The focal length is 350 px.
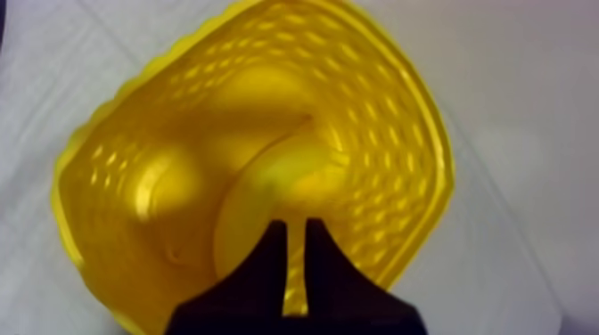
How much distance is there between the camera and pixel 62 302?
0.666 ft

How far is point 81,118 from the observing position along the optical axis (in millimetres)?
215

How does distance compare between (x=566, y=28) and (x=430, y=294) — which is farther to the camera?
(x=430, y=294)

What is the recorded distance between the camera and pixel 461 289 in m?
0.366

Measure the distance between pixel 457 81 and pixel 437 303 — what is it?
24.2cm

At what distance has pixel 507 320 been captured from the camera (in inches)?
16.20

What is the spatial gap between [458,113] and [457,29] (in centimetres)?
10.0

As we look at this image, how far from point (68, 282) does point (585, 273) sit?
66.4 cm

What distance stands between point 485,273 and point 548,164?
6.19 inches

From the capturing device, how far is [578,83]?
237 mm

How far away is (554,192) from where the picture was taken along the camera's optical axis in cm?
34.7

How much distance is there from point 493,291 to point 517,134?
0.214 metres

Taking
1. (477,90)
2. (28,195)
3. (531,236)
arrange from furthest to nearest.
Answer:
1. (531,236)
2. (477,90)
3. (28,195)

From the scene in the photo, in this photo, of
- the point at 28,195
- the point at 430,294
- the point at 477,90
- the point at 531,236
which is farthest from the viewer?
the point at 531,236

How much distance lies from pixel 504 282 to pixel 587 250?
0.144 metres

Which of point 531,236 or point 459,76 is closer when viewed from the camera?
point 459,76

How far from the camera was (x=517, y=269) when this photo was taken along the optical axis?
0.417 m

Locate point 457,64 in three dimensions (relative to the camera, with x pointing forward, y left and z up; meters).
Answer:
(0.310, -0.147, 0.103)

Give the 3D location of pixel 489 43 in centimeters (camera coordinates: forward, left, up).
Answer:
(27.3, -16.6, 11.5)

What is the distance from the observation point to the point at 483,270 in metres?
0.383

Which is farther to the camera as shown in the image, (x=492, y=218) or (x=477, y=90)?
(x=492, y=218)

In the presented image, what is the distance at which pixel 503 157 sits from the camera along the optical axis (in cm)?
36.3

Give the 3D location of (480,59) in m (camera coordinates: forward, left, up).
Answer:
(0.291, -0.164, 0.105)
